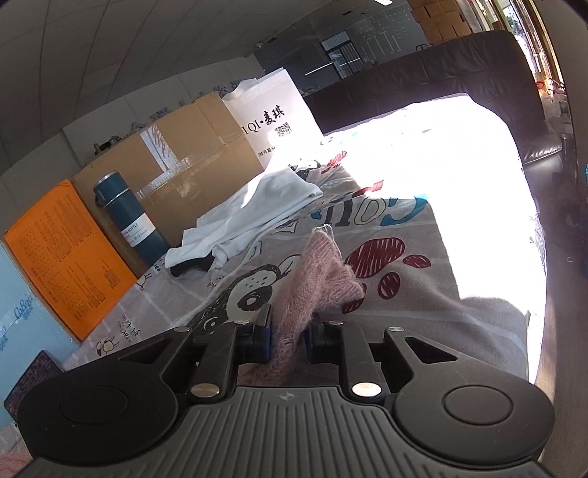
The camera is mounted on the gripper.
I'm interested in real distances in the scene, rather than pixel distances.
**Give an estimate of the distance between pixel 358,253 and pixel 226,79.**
Straight line: 583.3 cm.

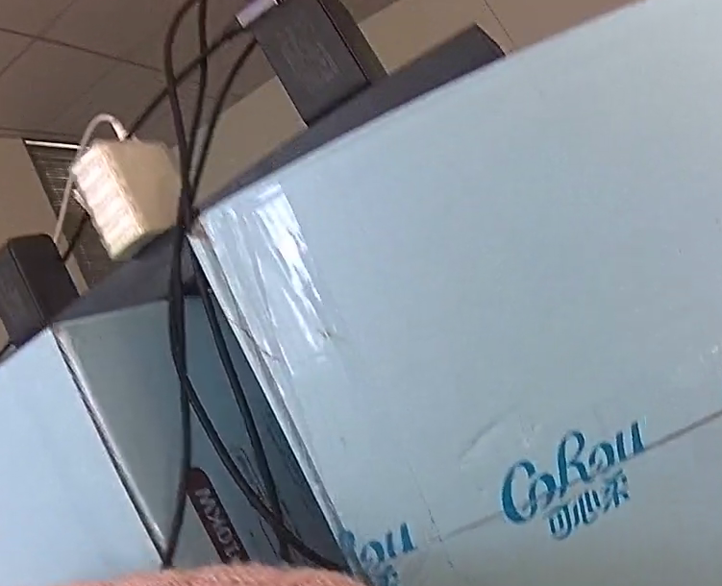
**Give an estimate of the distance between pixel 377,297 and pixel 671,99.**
Straight line: 12.7 cm.

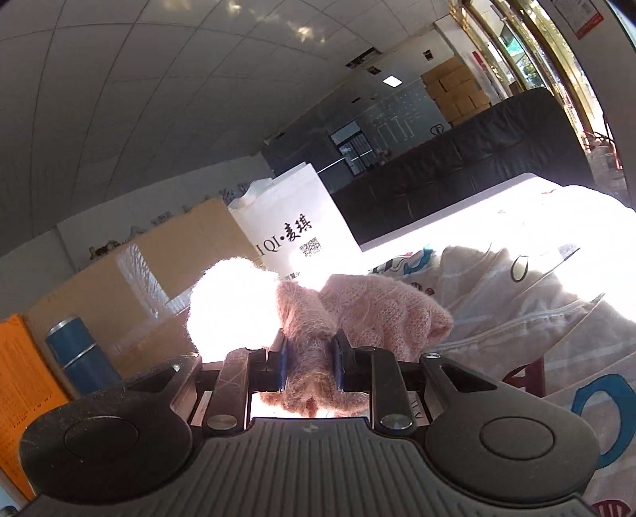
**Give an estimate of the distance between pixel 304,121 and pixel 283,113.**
Straight line: 94.5 cm.

